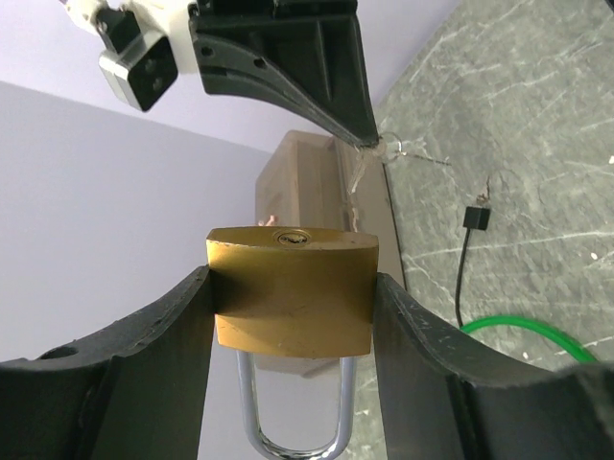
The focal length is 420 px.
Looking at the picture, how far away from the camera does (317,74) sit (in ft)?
0.820

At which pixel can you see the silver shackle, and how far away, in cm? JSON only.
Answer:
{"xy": [295, 436], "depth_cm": 77.8}

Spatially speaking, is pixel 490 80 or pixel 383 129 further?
pixel 383 129

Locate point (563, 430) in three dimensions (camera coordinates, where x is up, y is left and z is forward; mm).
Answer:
(-20, -25, 39)

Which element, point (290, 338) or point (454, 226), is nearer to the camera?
point (290, 338)

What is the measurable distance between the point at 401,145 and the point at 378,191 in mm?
102

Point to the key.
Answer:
[388, 147]

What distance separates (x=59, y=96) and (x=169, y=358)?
39.72 inches

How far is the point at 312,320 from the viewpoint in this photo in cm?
13.8

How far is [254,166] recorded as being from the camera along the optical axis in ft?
3.442

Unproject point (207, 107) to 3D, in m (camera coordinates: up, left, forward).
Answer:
(0.278, 0.225, 0.948)

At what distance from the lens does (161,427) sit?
0.283 ft

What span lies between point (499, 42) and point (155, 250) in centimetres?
71.0

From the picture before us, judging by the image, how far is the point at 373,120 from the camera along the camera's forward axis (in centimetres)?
24.8

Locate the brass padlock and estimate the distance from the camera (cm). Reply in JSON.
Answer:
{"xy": [292, 292], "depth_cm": 13.5}

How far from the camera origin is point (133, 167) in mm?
900

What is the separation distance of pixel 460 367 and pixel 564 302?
48.0cm

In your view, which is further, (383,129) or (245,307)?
(383,129)

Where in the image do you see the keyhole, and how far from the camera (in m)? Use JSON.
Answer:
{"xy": [292, 239], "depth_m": 0.138}

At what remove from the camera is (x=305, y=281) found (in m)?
0.133

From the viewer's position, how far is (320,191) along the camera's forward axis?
73.5 centimetres
